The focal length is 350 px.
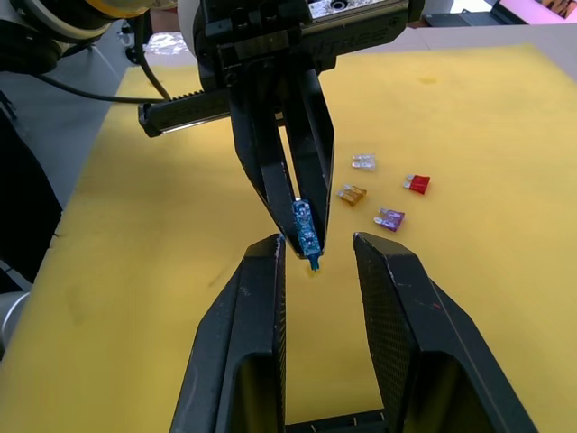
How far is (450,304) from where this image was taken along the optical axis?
67 millimetres

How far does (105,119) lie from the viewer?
34.8 centimetres

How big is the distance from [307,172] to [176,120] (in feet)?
0.215

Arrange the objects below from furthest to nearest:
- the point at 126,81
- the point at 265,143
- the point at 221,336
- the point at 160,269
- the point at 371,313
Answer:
the point at 126,81
the point at 160,269
the point at 265,143
the point at 371,313
the point at 221,336

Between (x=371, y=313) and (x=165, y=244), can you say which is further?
(x=165, y=244)

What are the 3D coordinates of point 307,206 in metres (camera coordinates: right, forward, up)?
(0.006, 0.112, 0.002)

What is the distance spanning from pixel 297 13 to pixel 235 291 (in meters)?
0.095

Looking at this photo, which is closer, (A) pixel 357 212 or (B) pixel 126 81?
(A) pixel 357 212

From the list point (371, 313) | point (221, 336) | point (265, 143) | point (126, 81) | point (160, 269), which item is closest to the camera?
point (221, 336)

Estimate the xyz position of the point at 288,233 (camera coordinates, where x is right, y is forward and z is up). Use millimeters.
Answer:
(0, 111, -6)

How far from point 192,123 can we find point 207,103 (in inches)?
0.47

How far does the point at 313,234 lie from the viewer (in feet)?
0.354

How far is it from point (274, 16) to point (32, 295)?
0.223 m

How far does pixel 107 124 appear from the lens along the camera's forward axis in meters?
0.342

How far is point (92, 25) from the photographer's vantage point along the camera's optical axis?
23.1 cm

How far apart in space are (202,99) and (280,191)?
0.058m

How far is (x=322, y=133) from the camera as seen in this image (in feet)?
0.413

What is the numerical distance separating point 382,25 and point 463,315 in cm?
10.5

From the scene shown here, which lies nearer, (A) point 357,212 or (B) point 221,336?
(B) point 221,336

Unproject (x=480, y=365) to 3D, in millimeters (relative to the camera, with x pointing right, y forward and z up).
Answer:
(33, 59, -26)

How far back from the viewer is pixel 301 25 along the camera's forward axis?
0.123 metres

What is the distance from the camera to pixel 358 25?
4.88 inches

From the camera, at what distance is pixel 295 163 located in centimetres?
12.3
